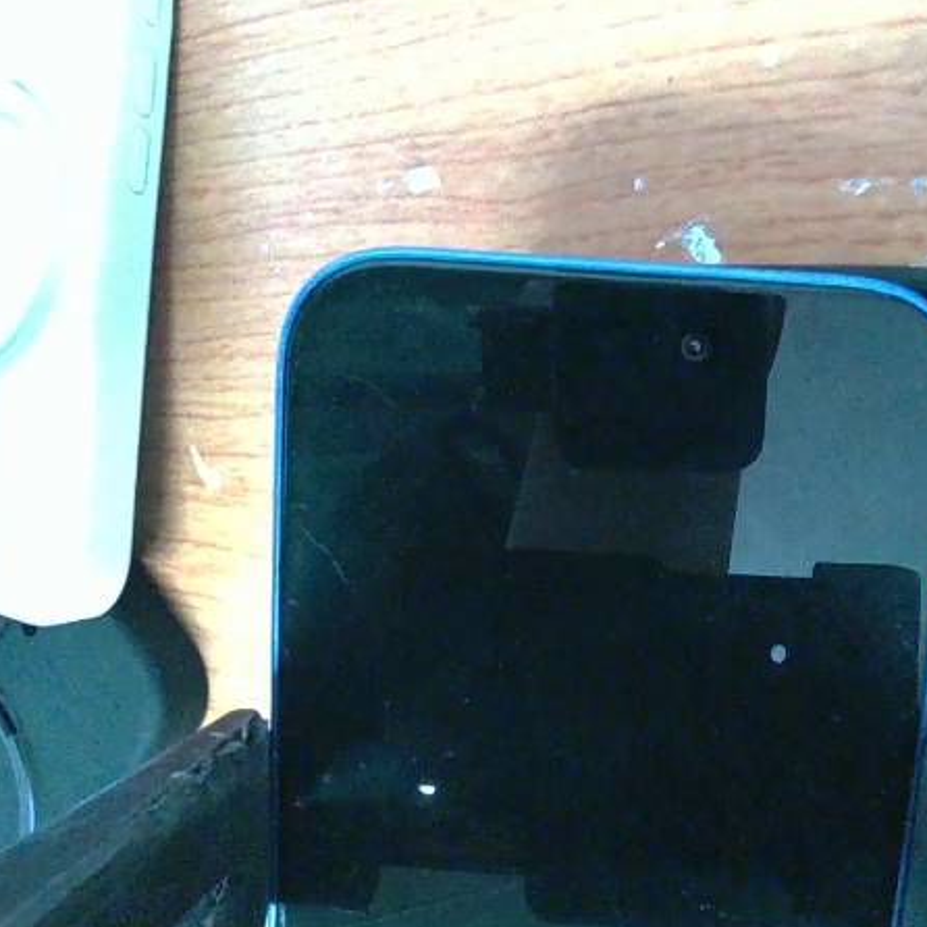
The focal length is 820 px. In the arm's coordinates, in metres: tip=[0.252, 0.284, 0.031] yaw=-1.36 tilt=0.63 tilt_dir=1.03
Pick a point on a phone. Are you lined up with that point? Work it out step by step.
Phone: at (616, 518)
Where the gripper would land if lowered vertically: (593, 751)
Offset right in the image ≈ 0.006 m
Offset up in the image ≈ 0.028 m
Image right, in the arm's axes = (cos(yaw), sin(yaw)) = (cos(-1.36), sin(-1.36)) = (0.209, -0.978)
Image up, in the arm's axes = (-sin(yaw), cos(yaw)) = (0.978, 0.209)
Move = offset right × image right + offset up × image up = 0.006 × (0.209, -0.978) + 0.028 × (0.978, 0.209) = (0.029, 0.000) m
Goal = tip + move = (0.252, 0.284) + (0.029, 0.000) = (0.281, 0.284) m
Distance to move = √(0.029² + 0.000²) = 0.029 m
Lined up (within 0.02 m)? 0.029 ≥ 0.02, so no
